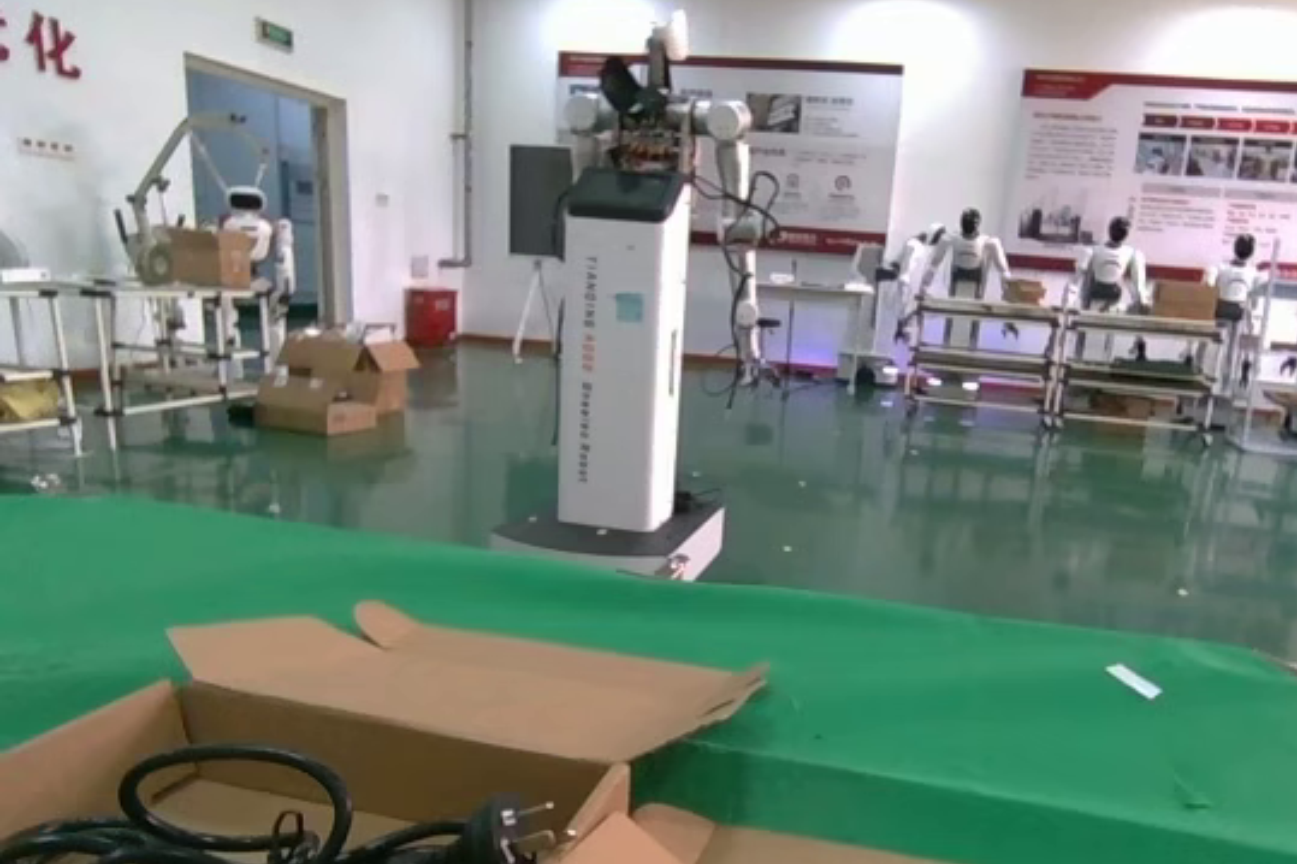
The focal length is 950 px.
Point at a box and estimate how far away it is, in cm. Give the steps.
Pixel: (210, 258)
Edges: (172, 255), (249, 261)
Size in the image = sqrt((249 - 172)^2 + (261 - 255)^2) = 77 px
Actual size ≈ 36.4 cm
Depth = focal length * actual size / size in the image = 950 * 36.4 / 77 = 449.1 cm
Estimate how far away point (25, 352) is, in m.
4.308
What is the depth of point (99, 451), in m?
4.017
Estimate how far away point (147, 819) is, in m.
0.400
